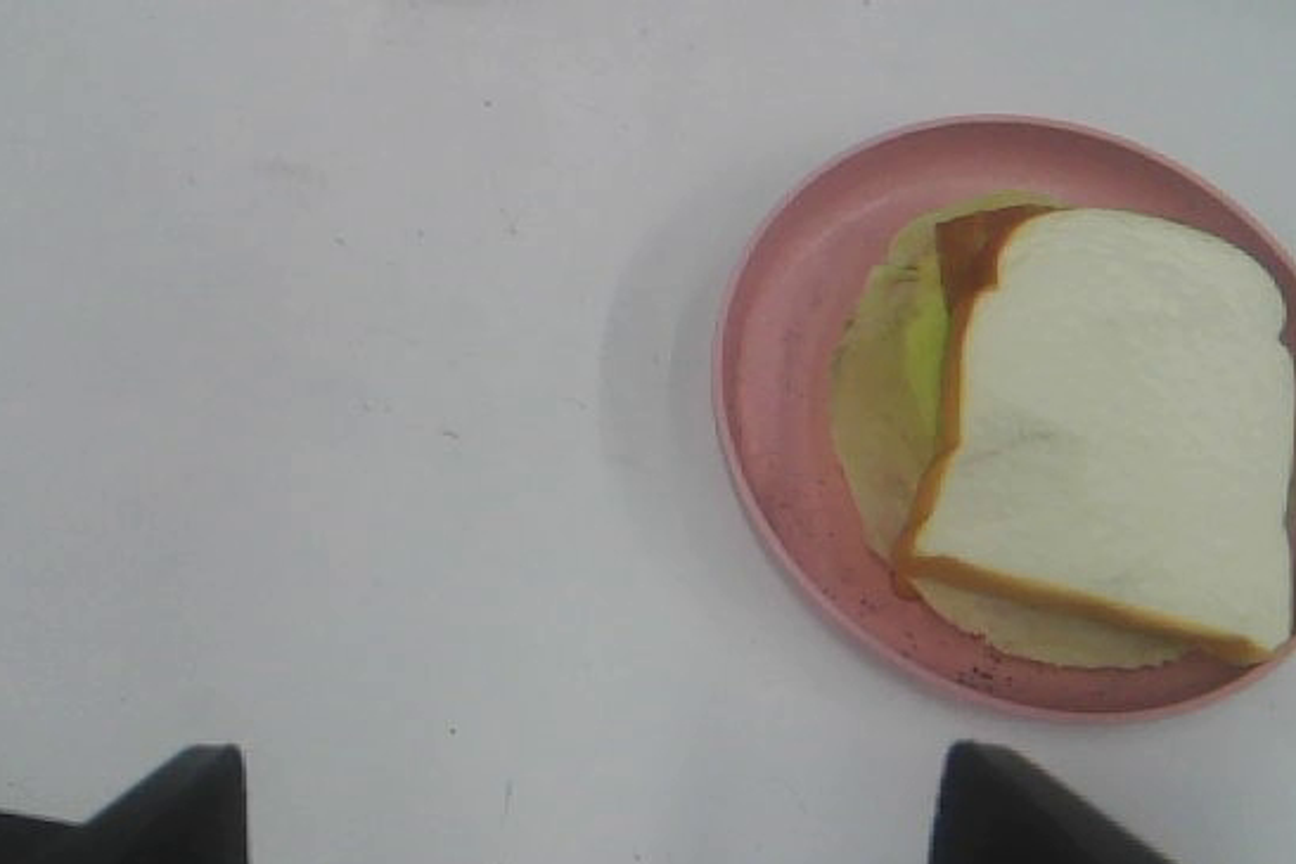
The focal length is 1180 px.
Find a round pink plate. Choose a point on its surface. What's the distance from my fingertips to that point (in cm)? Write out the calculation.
Where the fingertips would meet: at (596, 829), depth ≈ 12.0 cm
Round pink plate: at (792, 297), depth ≈ 40.5 cm
Ahead = object depth - fingertip depth = 40.5 - 12.0 = 28.5 cm
Right of the fingertips ≈ 6.7 cm
Down from the fingertips ≈ -10.8 cm
Distance = sqrt(ahead^2 + right^2 + down^2) = sqrt(28.5^2 + 6.7^2 + (-10.8)^2) = 31.2 cm
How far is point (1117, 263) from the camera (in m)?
0.367
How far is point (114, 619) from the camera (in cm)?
36.4
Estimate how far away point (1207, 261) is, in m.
0.370
